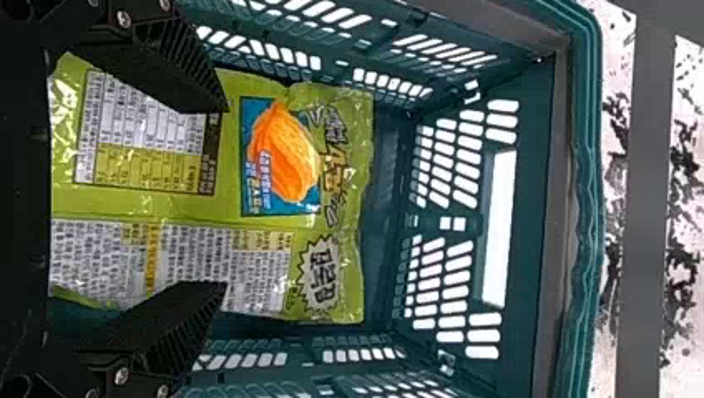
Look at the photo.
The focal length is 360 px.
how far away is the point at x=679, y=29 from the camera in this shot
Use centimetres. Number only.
180.1

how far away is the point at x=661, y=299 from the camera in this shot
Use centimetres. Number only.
171.5

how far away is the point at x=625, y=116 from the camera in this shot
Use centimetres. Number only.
162.4

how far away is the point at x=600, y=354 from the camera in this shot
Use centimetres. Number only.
153.5

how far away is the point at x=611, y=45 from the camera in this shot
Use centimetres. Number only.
159.1

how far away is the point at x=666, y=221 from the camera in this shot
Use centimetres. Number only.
174.0

